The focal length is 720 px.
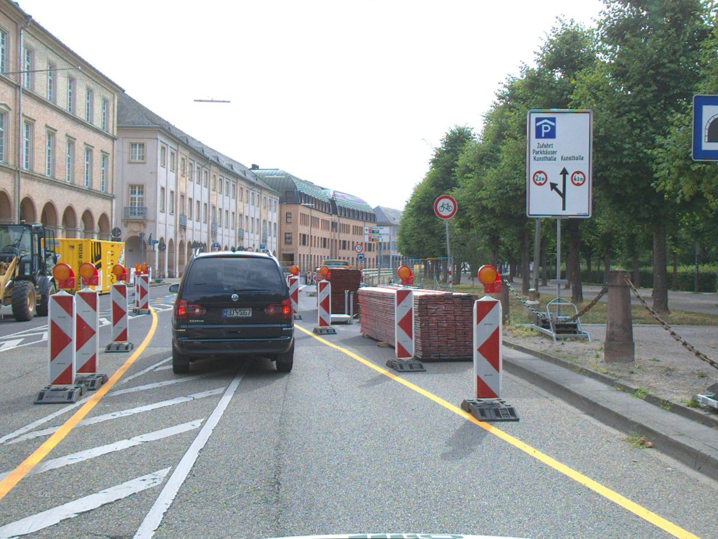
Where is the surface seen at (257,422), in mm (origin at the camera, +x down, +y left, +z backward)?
(1462, 1015, -7292)

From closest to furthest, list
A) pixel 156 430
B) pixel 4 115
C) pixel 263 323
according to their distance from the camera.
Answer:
pixel 156 430, pixel 263 323, pixel 4 115

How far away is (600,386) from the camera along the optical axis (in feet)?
27.8

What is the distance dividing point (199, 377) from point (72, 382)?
197cm

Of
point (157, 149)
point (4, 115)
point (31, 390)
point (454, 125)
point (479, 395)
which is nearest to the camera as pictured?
point (479, 395)

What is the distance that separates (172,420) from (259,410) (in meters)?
0.98

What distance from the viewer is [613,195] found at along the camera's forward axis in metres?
21.2

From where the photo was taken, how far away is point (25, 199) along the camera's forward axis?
3934 centimetres

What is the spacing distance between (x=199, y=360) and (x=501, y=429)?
15.8 ft

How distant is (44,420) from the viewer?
7423mm

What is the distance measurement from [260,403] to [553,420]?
127 inches

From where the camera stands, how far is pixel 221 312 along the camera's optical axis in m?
9.64

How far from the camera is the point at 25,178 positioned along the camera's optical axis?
38932 mm

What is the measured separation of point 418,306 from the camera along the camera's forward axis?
11468mm

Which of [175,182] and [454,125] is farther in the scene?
[175,182]

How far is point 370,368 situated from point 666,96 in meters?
14.1

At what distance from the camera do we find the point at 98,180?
164ft

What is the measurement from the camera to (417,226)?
206ft

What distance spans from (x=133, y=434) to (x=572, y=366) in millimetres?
6046

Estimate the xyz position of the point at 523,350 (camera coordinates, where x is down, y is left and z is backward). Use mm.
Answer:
(1316, -2826, -12384)

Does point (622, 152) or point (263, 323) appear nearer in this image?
point (263, 323)

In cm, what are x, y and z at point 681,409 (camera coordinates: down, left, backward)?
(132, -320, -715)

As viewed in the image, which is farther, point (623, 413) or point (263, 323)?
point (263, 323)
